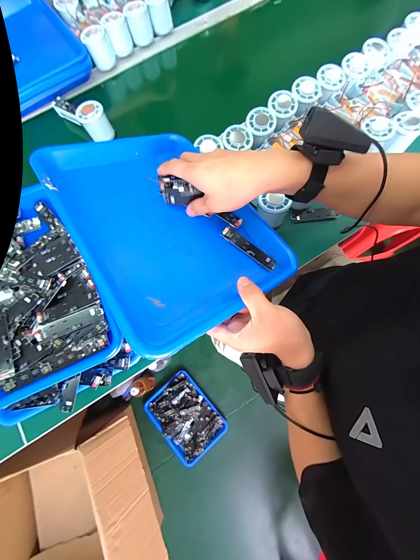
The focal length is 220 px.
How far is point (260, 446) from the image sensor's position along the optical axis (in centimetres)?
114.9

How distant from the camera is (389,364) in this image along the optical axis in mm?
210

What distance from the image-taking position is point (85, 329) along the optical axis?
33.6 centimetres

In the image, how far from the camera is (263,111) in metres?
0.421

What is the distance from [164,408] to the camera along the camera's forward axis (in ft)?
3.349

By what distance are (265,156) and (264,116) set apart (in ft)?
0.804

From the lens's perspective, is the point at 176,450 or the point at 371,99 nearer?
the point at 371,99

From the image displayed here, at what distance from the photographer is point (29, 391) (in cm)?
31.1

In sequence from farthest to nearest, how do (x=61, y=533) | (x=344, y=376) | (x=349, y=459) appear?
(x=61, y=533)
(x=344, y=376)
(x=349, y=459)

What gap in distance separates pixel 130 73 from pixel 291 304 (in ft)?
2.309

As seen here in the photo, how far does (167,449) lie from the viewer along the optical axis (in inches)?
40.76

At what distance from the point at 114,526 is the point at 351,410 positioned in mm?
833

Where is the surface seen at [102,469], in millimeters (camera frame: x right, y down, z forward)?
(-329, 578, 673)

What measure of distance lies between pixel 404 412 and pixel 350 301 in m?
0.180

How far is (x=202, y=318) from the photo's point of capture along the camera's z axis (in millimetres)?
253

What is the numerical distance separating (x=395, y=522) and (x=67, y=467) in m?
1.027

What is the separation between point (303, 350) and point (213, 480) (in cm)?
115.1

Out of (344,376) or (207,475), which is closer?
(344,376)

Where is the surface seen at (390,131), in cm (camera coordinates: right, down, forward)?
(33.6, -27.6, 41.0)

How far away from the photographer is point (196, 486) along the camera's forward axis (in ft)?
3.256

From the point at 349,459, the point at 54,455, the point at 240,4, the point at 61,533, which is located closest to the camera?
the point at 349,459

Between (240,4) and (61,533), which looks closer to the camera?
(240,4)

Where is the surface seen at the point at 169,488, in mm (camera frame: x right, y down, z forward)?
(-175, 893, 945)
